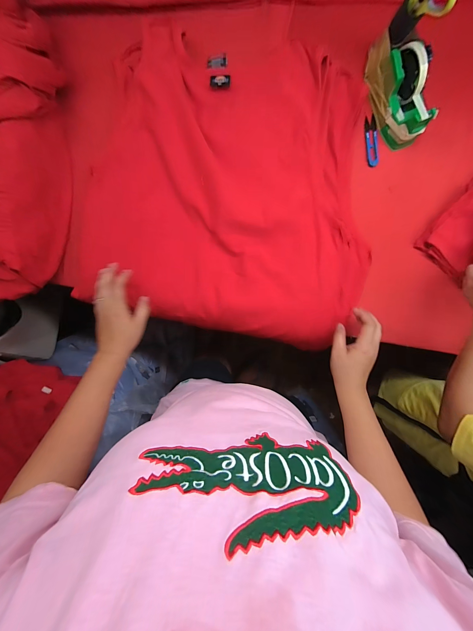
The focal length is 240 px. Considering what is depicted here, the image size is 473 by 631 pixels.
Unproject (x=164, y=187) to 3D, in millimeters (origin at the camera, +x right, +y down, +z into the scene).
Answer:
(-150, -267, 496)

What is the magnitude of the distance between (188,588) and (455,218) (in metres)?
0.699

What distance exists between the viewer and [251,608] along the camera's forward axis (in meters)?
0.140

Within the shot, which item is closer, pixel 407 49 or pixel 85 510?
pixel 85 510

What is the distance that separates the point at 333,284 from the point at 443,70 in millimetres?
521

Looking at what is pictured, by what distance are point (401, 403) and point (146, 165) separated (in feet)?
3.023

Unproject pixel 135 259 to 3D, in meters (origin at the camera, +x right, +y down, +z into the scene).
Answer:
(-0.223, -0.124, 0.526)

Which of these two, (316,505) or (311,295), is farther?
(311,295)

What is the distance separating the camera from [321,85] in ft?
1.507

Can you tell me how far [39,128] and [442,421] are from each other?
998 millimetres

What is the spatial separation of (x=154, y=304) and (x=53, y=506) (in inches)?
14.47

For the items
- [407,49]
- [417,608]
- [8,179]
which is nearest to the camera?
[417,608]

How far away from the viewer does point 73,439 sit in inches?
14.51

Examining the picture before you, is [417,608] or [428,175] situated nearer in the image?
[417,608]

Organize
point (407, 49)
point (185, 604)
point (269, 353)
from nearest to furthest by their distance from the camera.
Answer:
1. point (185, 604)
2. point (407, 49)
3. point (269, 353)

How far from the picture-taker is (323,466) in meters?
0.243

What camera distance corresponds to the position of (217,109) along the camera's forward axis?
1.555 feet

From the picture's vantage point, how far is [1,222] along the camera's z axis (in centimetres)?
46.4

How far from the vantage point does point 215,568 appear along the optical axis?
0.156m

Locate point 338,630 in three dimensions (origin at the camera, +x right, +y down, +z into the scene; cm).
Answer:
(5.9, 18.3, 13.9)

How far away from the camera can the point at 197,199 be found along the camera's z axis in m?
0.488

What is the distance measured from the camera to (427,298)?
548 mm

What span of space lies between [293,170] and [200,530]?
558 millimetres
